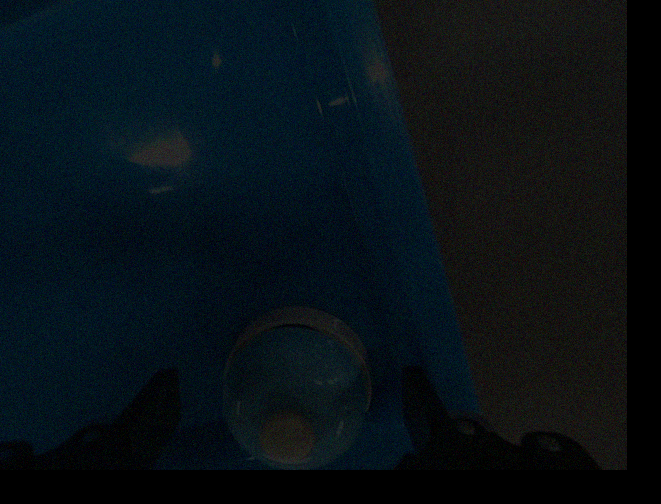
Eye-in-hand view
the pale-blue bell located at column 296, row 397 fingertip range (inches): 1.2
